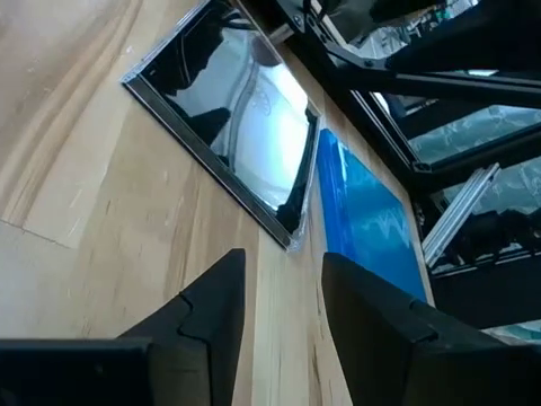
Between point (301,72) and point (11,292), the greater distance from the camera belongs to point (301,72).
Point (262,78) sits 25.1 cm from the camera.
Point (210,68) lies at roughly 20.3 cm from the camera.
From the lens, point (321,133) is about 30.6 cm away.
